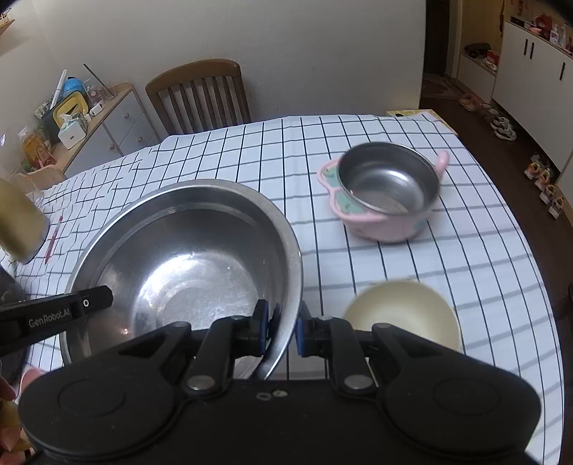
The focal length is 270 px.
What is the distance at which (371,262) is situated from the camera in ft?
1.01

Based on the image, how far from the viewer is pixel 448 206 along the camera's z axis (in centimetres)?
33.3

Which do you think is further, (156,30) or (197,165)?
(156,30)

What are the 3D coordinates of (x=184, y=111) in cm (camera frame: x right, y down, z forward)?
(-44.7, -60.8, 106.7)

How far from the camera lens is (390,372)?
6.6 cm

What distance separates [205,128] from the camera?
112.2cm

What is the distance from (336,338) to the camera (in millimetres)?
83

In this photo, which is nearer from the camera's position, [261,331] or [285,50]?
[261,331]

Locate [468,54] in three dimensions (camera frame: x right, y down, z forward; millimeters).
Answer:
(1874, -1894, 1646)

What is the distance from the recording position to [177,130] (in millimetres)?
1136

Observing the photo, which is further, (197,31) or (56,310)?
(197,31)

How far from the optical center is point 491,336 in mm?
224

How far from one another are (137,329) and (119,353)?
136 millimetres

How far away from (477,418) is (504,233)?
0.39 m

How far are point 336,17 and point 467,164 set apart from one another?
836 mm

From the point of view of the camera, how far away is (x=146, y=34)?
2.413ft

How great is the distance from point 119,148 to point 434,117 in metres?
1.06

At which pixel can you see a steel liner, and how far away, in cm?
[388, 189], 32.8 cm

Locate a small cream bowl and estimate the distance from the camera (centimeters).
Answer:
(402, 311), 25.3 centimeters
